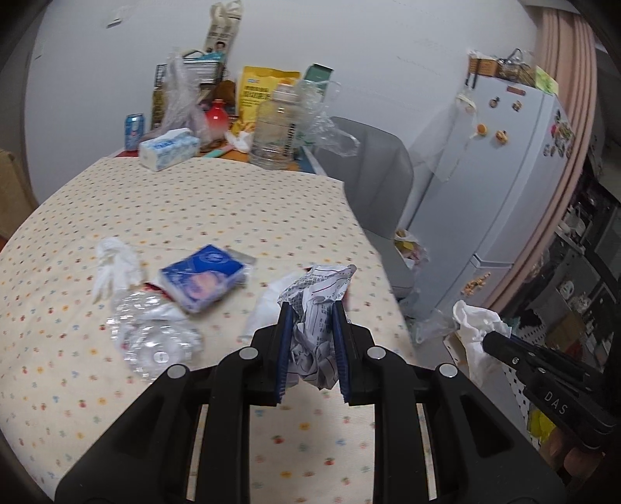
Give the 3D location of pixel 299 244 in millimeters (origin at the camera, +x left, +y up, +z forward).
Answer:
(17, 6, 358)

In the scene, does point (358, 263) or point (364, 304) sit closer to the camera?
point (364, 304)

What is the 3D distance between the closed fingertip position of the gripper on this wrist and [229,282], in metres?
0.114

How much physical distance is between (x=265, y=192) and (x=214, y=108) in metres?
0.436

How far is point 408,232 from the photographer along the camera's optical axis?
131.5 centimetres

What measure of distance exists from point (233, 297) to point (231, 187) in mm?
281

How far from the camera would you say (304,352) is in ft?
0.363

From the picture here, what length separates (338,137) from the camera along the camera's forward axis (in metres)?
0.629

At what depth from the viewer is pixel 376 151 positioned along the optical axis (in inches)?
38.30

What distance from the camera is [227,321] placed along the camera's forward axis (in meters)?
0.225

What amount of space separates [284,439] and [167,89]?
2.777ft

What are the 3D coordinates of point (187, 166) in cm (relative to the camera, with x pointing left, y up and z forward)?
(29.3, 19.8, 49.3)

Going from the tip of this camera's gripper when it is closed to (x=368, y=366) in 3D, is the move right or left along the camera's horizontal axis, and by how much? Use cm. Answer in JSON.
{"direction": "right", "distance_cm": 2.0}

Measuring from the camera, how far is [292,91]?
1.638 feet

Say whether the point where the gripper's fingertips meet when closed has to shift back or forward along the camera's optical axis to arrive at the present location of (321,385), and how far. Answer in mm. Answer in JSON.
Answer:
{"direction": "back", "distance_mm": 23}

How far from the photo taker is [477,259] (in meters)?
0.883

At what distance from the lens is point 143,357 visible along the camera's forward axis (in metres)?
0.148

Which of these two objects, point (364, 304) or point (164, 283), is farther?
point (364, 304)

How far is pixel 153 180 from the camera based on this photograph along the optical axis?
41.0 centimetres

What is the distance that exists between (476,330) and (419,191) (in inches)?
49.45

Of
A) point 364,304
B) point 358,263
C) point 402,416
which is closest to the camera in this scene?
point 402,416

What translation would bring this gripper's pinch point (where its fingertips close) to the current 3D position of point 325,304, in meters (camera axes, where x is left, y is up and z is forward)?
(-0.008, 0.006, -0.012)

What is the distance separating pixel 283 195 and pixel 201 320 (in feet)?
1.076

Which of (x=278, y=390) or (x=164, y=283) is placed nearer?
(x=278, y=390)

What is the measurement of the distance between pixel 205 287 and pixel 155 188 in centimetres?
32.5

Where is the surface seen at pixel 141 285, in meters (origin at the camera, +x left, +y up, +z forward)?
(0.181, -0.040, 0.208)

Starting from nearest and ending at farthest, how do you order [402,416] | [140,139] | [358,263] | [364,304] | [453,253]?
1. [402,416]
2. [364,304]
3. [358,263]
4. [140,139]
5. [453,253]
